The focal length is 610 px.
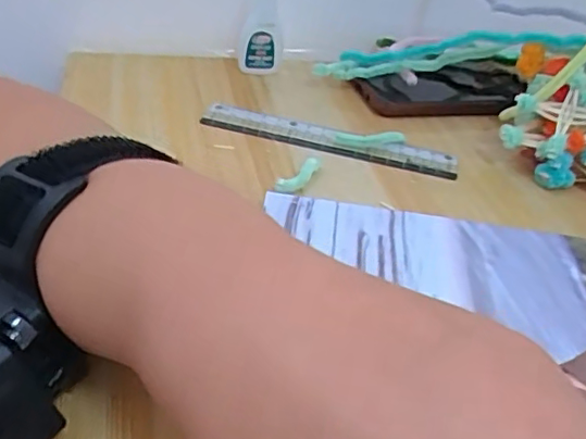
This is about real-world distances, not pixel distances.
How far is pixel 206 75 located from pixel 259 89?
0.038 m

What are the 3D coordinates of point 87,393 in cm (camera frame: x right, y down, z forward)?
(-7.1, 6.0, 21.1)

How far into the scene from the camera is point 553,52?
39.8cm

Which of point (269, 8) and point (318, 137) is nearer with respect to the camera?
point (318, 137)

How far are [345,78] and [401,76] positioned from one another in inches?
1.61

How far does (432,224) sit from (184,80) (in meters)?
0.208

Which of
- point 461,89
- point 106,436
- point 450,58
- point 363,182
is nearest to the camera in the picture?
point 106,436

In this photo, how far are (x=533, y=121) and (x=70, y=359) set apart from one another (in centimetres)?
30.3

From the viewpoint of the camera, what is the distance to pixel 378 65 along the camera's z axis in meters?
0.431

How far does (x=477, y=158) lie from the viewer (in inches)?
15.69

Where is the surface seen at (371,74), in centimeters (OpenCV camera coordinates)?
(5.6, -10.4, 43.6)

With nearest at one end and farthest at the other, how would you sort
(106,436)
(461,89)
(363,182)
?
(106,436), (363,182), (461,89)

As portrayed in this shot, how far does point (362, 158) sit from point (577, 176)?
130mm

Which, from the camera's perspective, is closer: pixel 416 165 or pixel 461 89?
pixel 416 165

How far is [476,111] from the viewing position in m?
0.434

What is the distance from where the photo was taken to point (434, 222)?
0.311 meters

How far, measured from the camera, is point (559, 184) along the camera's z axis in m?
0.363

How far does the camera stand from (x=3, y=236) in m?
0.181

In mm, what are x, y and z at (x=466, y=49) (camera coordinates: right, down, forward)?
(115, -113, 404)

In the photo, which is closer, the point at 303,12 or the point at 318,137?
the point at 318,137

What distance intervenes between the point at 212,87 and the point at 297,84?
0.213 ft

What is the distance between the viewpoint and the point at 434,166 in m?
0.369

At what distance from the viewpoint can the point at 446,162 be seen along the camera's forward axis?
1.226 feet
